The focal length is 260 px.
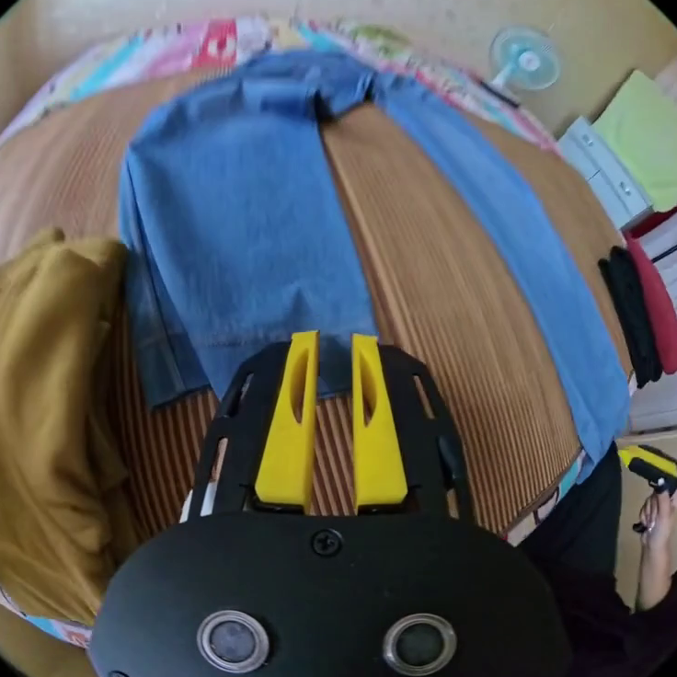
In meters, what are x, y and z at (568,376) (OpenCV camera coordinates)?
(0.324, 0.053, 0.272)

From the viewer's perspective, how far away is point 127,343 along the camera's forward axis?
0.175 m

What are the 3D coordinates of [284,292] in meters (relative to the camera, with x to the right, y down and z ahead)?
(-0.046, -0.040, 0.215)

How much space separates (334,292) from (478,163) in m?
0.460

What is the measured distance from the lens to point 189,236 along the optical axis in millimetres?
213

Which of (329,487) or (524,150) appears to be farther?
(524,150)

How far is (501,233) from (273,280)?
348 mm

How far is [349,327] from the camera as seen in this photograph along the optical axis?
217mm

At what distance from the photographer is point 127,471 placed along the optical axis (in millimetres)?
145

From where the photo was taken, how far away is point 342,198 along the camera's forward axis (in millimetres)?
272

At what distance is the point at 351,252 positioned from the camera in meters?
0.244

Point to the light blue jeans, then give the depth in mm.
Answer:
[243, 203], 236 mm

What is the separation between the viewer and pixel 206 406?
0.584 feet

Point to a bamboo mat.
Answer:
(444, 286)

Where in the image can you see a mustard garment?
(13, 406)

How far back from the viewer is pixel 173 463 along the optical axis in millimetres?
158

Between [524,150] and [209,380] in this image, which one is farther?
[524,150]

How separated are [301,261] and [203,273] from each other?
0.089 meters

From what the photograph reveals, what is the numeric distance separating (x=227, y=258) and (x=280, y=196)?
0.313 feet

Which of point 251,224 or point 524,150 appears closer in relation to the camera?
point 251,224
